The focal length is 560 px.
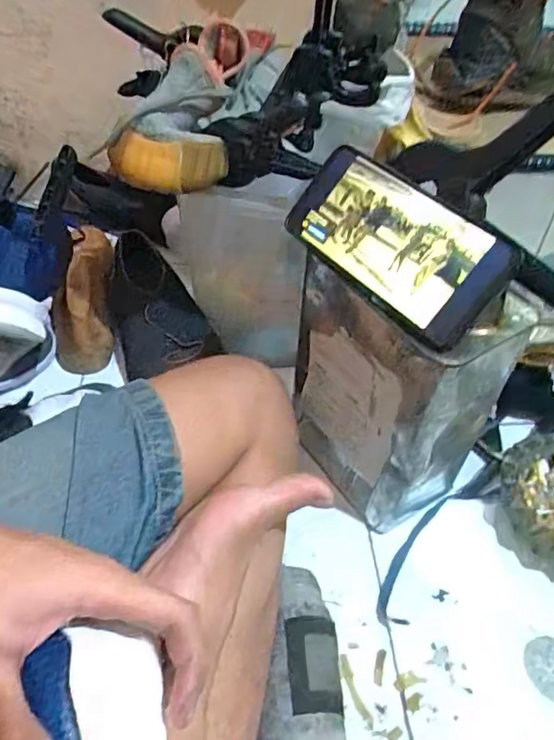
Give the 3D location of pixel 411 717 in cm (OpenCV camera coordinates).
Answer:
(10.3, 26.5, 42.4)

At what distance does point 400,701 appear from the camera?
1.413 ft

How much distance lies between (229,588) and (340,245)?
0.819ft

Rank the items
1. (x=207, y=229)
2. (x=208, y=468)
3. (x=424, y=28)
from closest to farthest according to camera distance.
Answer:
(x=208, y=468) → (x=207, y=229) → (x=424, y=28)

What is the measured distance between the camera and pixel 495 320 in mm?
383

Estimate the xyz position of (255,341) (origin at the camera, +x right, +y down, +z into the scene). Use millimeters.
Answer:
(-25, -33, 645)

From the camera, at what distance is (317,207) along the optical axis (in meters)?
0.427

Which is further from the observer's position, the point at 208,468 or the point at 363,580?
the point at 363,580

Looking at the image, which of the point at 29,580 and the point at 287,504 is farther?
the point at 287,504

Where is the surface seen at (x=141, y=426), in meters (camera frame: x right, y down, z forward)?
(-0.100, 0.042, 0.411)

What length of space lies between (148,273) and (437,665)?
1.703 feet

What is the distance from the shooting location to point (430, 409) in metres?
0.391

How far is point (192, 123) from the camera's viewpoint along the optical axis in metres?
0.467

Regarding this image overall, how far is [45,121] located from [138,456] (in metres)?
0.622

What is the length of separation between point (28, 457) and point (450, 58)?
747 millimetres

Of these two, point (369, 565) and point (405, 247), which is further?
point (369, 565)

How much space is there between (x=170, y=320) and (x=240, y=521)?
0.337 meters

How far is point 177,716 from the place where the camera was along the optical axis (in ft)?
0.799

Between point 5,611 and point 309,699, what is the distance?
25.0 centimetres

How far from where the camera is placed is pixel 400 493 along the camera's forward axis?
1.531ft

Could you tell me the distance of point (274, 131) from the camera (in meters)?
0.474

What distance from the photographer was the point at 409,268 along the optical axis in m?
0.382

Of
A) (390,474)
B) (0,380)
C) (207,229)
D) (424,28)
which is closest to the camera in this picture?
(390,474)
